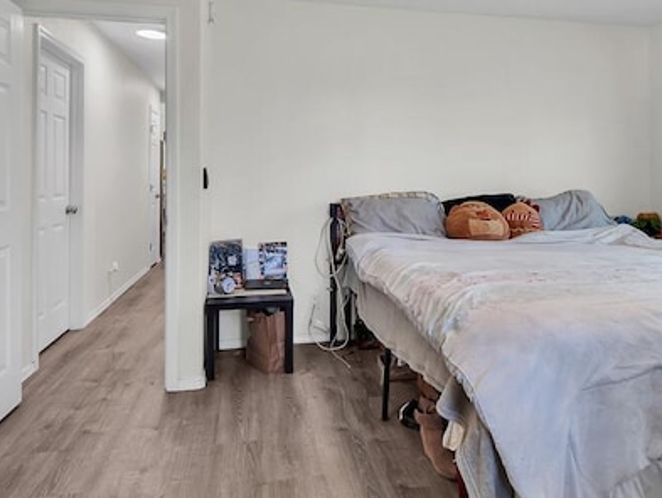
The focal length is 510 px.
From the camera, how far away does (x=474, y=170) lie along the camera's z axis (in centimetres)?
374

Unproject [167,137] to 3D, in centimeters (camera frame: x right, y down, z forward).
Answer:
(-88, -62, 278)

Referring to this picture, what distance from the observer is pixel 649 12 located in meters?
3.45

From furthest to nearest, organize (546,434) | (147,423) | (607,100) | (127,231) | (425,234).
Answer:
1. (127,231)
2. (607,100)
3. (425,234)
4. (147,423)
5. (546,434)

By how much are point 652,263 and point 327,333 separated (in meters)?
2.17

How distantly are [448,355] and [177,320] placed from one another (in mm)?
1882

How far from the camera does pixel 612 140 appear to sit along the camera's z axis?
3.88 m

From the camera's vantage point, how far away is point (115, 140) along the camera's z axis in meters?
4.85

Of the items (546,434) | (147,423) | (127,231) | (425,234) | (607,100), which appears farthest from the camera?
(127,231)

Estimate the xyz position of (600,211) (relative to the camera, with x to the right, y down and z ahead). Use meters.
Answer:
(1.90, -0.27, 3.43)

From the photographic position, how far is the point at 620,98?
385cm

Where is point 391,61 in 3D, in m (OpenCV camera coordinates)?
(0.45, -1.39, 3.56)

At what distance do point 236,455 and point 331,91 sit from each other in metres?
2.38

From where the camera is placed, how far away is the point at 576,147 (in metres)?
3.84

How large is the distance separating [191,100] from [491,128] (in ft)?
7.29

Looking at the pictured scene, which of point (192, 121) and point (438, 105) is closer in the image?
point (192, 121)

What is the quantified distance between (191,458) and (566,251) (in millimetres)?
1985

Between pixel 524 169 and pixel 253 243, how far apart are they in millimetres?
2126

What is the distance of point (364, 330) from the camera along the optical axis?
3598 millimetres

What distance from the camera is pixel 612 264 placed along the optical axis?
2100 millimetres

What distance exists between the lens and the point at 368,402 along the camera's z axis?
2.68 m

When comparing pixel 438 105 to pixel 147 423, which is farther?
pixel 438 105

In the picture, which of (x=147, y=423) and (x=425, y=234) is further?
(x=425, y=234)
